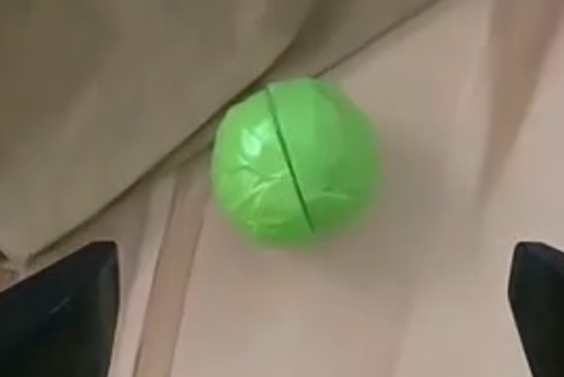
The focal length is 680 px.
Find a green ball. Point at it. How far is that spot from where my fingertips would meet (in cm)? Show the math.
Where the fingertips would meet: pixel (331, 277), depth ≈ 11.0 cm
Green ball: pixel (294, 167), depth ≈ 19.7 cm
Forward = object depth - fingertip depth = 19.7 - 11.0 = 8.7 cm
Right of the fingertips ≈ -0.3 cm
Down from the fingertips ≈ -1.7 cm
Straight-line distance = sqrt(forward^2 + right^2 + down^2) = sqrt(8.7^2 + (-0.3)^2 + (-1.7)^2) = 8.9 cm
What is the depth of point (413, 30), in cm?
24.0
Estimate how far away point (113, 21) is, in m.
0.226
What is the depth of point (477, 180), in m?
0.243
